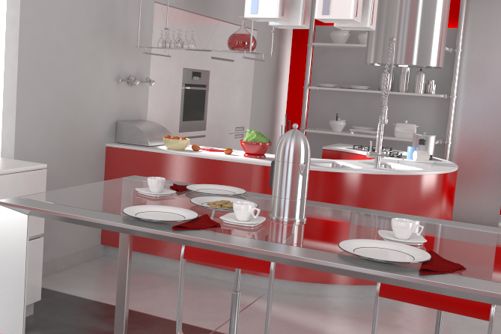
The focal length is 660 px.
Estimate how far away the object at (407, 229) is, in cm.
178.6
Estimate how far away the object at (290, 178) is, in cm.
199.5
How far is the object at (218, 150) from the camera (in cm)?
511.5
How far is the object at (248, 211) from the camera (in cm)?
188.6
